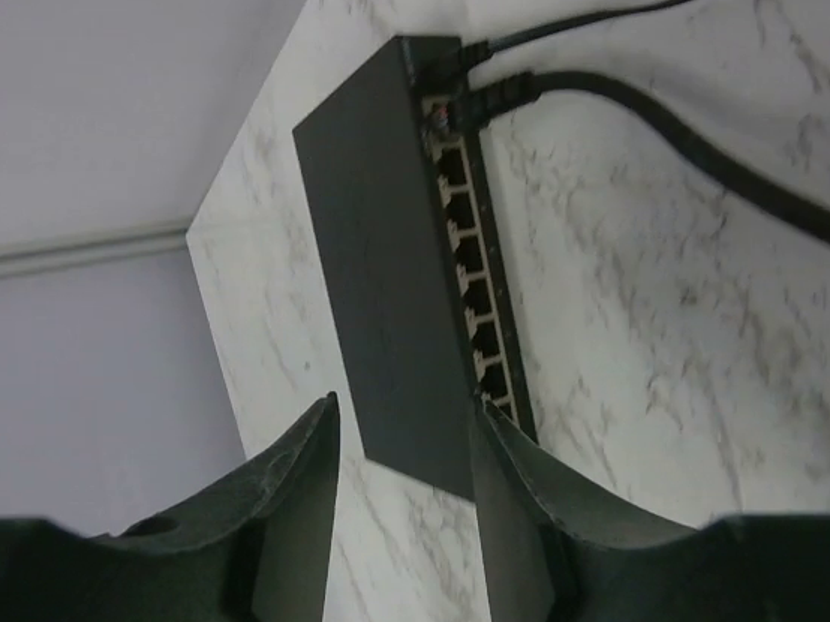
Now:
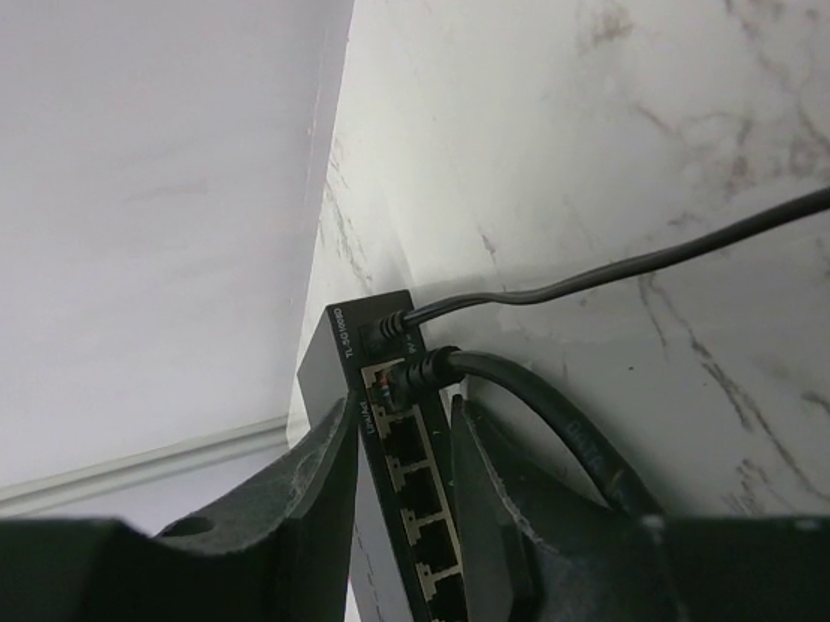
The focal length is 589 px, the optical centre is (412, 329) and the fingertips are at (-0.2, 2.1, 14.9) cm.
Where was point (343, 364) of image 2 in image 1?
[408, 92]
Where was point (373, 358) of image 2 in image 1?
[433, 90]
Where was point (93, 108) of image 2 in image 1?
out of view
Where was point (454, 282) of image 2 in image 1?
[530, 17]
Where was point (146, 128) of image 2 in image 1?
out of view
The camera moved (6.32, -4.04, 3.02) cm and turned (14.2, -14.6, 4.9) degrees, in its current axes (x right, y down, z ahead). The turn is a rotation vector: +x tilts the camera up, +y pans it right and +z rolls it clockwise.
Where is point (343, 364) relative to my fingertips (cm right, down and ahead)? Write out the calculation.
Match in image 1: (408, 92)
Lens distortion: small
Without the rotation = (408, 92) rotated by (-14.2, 14.6, -4.9) degrees = (543, 241)
Parallax in x = 543 - 343 = 200 px
Pixels from centre = 543 - 412 = 131 px
Depth = (focal length × move right - pixels from centre × move ahead) / parallax = (589 × 6.32 - 131 × 3.02) / 200 = (3722.48 - 395.62) / 200 = 3326.86 / 200 = 16.6 cm
Right of the camera = (x - centre x) × depth / focal length = (343 - 412) × 16.6 / 589 = -1.9 cm
Down from the camera = (y - centre y) × depth / focal length = (364 - 329) × 16.6 / 589 = 1.0 cm
From the fingertips = (right, down, depth) - fingertips = (-1.9, 1.0, 16.6) - (-0.2, 2.1, 14.9) = (-1.7, -1.1, 1.7) cm
Between the fingers? no
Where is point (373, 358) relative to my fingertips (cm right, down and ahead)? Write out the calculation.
Match in image 1: (433, 90)
Lens distortion: small
Without the rotation = (433, 90) rotated by (-14.2, 14.6, -4.9) degrees = (568, 235)
Parallax in x = 568 - 373 = 195 px
Pixels from centre = 568 - 412 = 156 px
Depth = (focal length × move right - pixels from centre × move ahead) / parallax = (589 × 6.32 - 156 × 3.02) / 195 = (3722.48 - 471.12) / 195 = 3251.36 / 195 = 16.7 cm
Right of the camera = (x - centre x) × depth / focal length = (373 - 412) × 16.7 / 589 = -1.1 cm
Down from the camera = (y - centre y) × depth / focal length = (358 - 329) × 16.7 / 589 = 0.8 cm
From the fingertips = (right, down, depth) - fingertips = (-1.1, 0.8, 16.7) - (-0.2, 2.1, 14.9) = (-0.9, -1.3, 1.8) cm
Between the fingers? no
